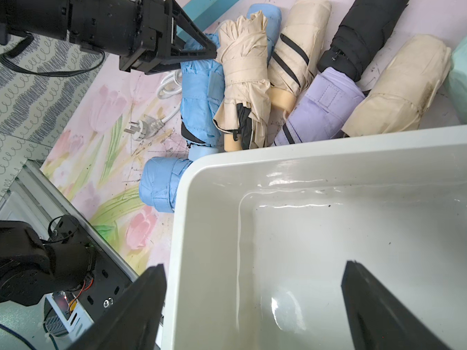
Only counting the approach direction, the tub near (353,152) is forward of the fingertip plane by 3.4 inches.
The lateral offset of the tub near (353,152) from the gripper fingertips is 2.8 inches right.
